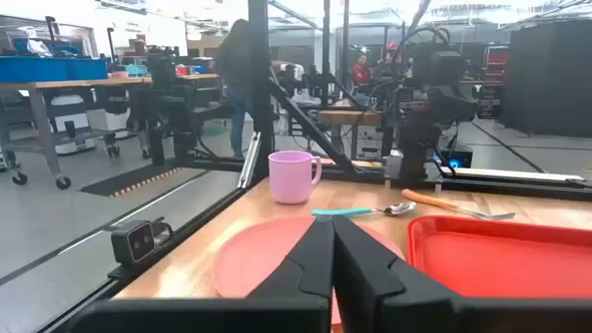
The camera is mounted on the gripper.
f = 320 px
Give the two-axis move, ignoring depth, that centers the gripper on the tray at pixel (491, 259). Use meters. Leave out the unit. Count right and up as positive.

(+0.248, -0.203)

